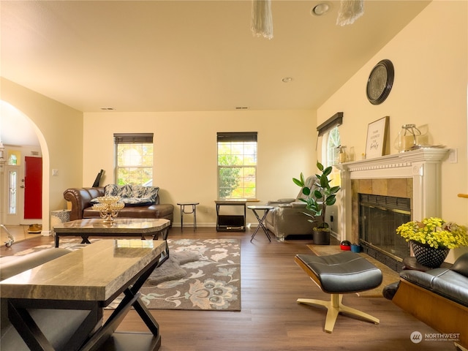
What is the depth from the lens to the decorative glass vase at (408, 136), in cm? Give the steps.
Edge pixels: (408, 123), (408, 151)
Actual span across the line of sight ≈ 26.4 cm
Span in pixels = 151 − 123 = 28 px
Focal length ≈ 230 px
Depth = focal length × actual span ÷ span in pixels = 230 × 26.4 ÷ 28 = 216.9 cm
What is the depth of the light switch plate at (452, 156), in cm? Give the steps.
Edge pixels: (452, 148), (452, 163)
Actual span across the line of sight ≈ 12.0 cm
Span in pixels = 163 − 148 = 15 px
Depth = focal length × actual span ÷ span in pixels = 230 × 12.0 ÷ 15 = 184.0 cm
